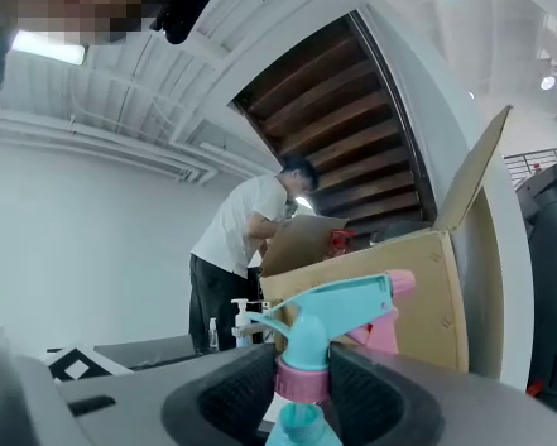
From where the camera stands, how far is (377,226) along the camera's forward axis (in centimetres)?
215.2

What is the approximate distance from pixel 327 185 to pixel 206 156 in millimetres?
1428

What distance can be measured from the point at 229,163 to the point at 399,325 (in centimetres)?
245.4

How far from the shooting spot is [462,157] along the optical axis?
483mm

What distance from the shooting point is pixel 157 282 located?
1996 mm

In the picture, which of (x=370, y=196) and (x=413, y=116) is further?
(x=370, y=196)

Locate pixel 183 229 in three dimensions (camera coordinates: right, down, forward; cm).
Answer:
(-124.0, 5.9, 241.4)

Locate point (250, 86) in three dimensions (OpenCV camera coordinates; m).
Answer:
(-0.280, -1.280, 1.647)

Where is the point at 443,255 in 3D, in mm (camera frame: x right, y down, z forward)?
(271, 46, 243)

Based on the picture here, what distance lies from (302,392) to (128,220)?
2.572m

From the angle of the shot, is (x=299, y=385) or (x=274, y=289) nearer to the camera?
(x=299, y=385)

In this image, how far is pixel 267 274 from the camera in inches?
23.78

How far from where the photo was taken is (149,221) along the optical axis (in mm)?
2138

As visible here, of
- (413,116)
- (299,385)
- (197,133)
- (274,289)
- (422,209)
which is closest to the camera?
(299,385)

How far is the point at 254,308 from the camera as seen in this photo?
0.550 meters

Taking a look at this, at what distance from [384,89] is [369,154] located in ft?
2.088

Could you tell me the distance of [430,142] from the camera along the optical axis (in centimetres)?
104.4

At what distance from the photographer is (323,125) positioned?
5.427 ft

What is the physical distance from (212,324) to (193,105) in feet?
5.816

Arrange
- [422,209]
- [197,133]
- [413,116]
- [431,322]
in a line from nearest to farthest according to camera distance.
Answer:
[431,322]
[413,116]
[422,209]
[197,133]

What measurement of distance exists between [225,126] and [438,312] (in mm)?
2167

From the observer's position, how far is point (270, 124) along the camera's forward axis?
1.807 meters

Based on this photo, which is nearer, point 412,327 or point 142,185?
point 412,327
